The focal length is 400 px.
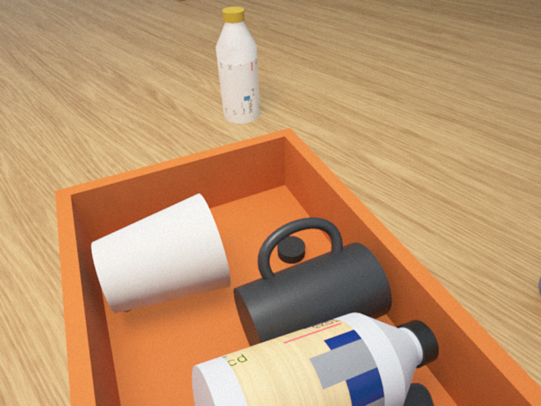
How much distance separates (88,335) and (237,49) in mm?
419

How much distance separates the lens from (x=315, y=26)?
956mm

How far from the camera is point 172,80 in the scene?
29.54 inches

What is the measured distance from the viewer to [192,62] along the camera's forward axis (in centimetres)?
81.3

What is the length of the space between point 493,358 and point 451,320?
3.3cm

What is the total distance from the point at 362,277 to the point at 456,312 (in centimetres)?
6.9

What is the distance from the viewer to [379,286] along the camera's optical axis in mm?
312

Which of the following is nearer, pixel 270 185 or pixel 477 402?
pixel 477 402

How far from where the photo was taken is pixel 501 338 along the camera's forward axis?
343mm

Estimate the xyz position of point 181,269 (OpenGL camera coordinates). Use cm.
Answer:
(-7.3, -5.4, -32.5)

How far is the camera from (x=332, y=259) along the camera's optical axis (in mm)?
322

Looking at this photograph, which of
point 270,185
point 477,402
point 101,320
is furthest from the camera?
point 270,185

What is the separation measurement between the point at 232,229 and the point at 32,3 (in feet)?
3.824

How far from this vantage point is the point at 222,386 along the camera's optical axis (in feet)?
0.665

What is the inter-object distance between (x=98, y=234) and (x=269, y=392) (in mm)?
298

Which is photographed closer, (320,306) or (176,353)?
(320,306)

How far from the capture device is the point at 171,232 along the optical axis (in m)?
0.327

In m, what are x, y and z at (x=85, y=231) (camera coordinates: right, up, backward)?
(-0.189, -0.029, -0.407)

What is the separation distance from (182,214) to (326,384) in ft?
0.604

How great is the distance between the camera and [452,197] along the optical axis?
0.482m

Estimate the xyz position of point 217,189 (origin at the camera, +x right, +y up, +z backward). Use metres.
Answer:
(-0.062, 0.016, -0.461)

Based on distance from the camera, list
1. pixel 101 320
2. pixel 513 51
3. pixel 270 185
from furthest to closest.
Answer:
pixel 513 51, pixel 270 185, pixel 101 320

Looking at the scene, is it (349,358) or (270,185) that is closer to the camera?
(349,358)
